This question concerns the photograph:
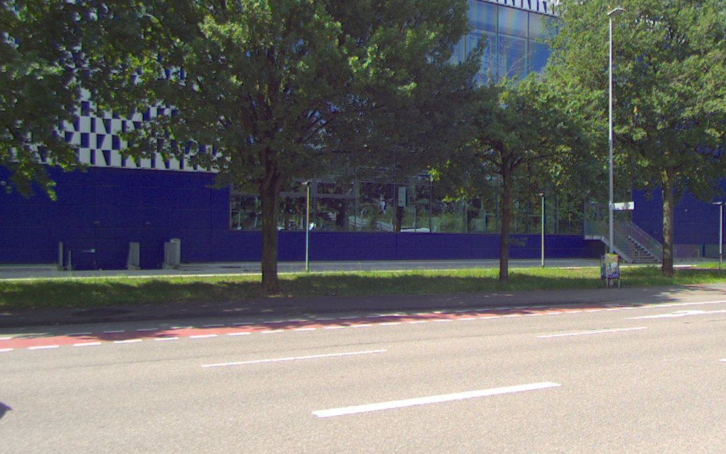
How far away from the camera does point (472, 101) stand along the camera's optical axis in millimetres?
21896

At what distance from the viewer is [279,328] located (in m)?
12.9

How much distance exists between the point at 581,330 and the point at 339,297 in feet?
30.6

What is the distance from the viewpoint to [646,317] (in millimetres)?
13743

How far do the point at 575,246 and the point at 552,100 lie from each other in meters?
24.2

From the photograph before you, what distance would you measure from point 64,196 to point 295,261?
11.6 metres

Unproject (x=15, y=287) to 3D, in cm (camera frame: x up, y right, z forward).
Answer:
(-190, -1131, 2164)

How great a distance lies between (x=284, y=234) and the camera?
122 feet

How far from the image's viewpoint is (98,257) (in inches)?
1303

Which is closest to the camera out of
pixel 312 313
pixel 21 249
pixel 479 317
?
pixel 479 317

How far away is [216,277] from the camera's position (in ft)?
83.3

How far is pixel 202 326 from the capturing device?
13.5 meters

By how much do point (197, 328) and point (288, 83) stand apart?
10179 millimetres

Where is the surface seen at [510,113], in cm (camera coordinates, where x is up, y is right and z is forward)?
(398, 537, 2330)

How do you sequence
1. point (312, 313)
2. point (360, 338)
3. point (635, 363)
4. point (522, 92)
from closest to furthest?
point (635, 363) → point (360, 338) → point (312, 313) → point (522, 92)

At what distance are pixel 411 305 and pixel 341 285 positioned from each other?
4.74 m

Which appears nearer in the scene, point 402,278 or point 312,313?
point 312,313

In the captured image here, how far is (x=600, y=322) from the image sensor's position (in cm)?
1302

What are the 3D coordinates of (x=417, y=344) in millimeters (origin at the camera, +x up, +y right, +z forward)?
(-1812, 883, 10364)

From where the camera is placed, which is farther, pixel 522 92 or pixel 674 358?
pixel 522 92

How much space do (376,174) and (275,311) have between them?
7406 millimetres

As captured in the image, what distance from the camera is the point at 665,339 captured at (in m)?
10.5

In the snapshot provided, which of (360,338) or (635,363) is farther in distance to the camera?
(360,338)
